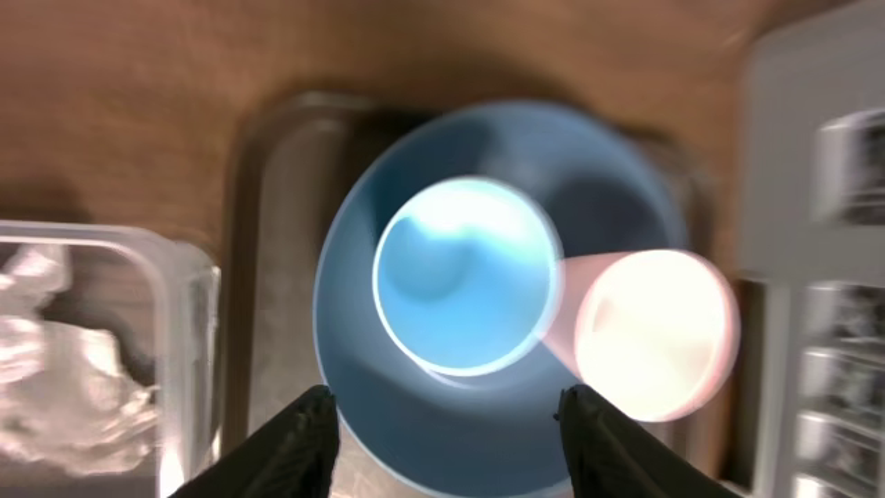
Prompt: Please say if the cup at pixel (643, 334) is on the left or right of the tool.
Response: Right.

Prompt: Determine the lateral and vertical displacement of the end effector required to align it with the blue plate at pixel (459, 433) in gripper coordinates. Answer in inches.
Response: Move the gripper 0.3 in right and 5.4 in down.

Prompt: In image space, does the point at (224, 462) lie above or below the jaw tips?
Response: The point at (224, 462) appears below the jaw tips in the picture.

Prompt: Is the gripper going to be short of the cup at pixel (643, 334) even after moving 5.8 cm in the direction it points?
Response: Yes.

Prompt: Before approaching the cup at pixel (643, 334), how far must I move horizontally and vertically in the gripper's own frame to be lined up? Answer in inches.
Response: Aligning the claw with the cup at pixel (643, 334) in the gripper frame takes 3.4 in right and 1.8 in down.

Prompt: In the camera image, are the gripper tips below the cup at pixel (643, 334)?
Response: Yes.

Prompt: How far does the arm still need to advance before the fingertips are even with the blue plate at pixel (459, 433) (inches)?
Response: Roughly 4.5 in ahead of the tips.

